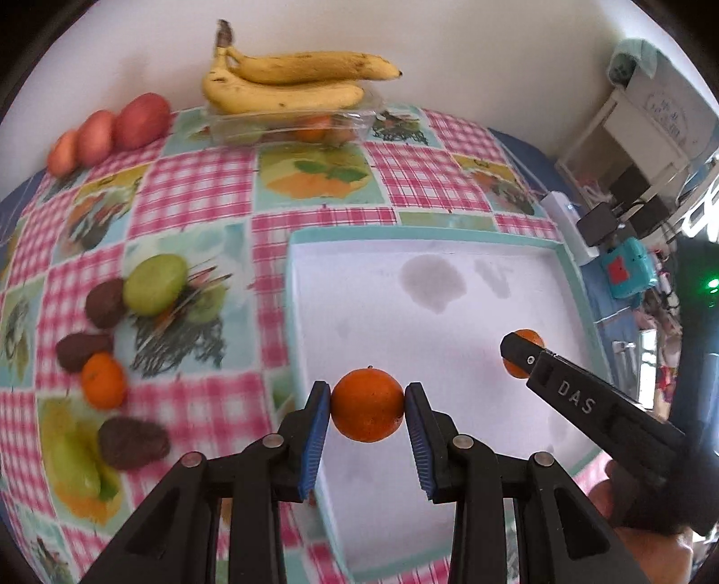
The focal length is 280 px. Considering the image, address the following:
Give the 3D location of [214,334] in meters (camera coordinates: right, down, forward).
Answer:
(-0.096, 0.011, 0.158)

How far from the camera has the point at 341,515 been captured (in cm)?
13.4

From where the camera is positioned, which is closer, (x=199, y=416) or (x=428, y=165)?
(x=199, y=416)

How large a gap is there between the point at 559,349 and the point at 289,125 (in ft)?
1.062

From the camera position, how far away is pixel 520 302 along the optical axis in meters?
0.220

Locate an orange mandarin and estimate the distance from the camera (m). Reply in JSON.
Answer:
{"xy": [367, 404], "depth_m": 0.105}

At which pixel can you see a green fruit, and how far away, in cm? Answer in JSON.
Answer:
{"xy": [155, 284], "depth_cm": 13.1}

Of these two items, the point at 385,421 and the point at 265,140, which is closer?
the point at 385,421

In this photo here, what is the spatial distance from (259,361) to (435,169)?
0.257 meters

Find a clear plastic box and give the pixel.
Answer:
[292,123]

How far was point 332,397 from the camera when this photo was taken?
0.112m

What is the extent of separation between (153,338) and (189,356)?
0.106 ft

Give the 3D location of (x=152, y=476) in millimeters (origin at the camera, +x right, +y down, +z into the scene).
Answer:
(-134, 102, 113)

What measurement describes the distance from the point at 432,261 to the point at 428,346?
0.070m

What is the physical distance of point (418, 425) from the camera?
8.8cm

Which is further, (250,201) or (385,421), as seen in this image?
(250,201)

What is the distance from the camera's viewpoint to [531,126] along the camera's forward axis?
1.187ft

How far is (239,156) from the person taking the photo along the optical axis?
214 millimetres

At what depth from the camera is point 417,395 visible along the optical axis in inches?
3.93

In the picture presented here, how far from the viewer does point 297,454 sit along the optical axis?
70 mm
